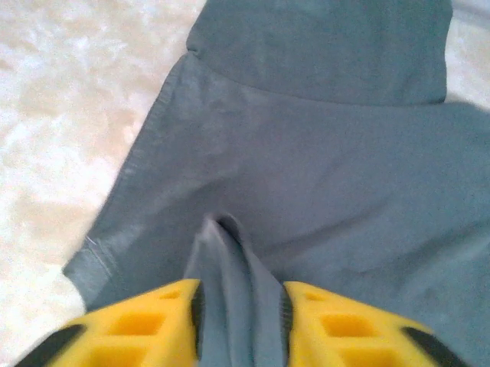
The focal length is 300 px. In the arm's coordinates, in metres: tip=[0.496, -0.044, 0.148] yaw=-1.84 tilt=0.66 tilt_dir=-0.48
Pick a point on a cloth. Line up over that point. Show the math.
Cloth: pixel (233, 283)
Going straight down, the gripper lands at: (214, 266)
Error right in the picture ≈ 0.013 m
Error up in the picture ≈ -0.011 m
Picture right, in the arm's axes = (cos(yaw), sin(yaw)) = (cos(-1.84), sin(-1.84)) = (-0.266, -0.964)
Picture up, in the arm's axes = (-sin(yaw), cos(yaw)) = (0.964, -0.266)
Move = error right * picture right + error up * picture up = 0.013 * (-0.266, -0.964) + (-0.011) * (0.964, -0.266) = (-0.014, -0.010) m
Goal = tip + move = (0.496, -0.044) + (-0.014, -0.010) = (0.482, -0.054) m
Distance to move = sqrt((-0.014)^2 + (-0.010)^2) = 0.017 m
Already lined up (within 0.02 m)? 0.017 < 0.02, so yes
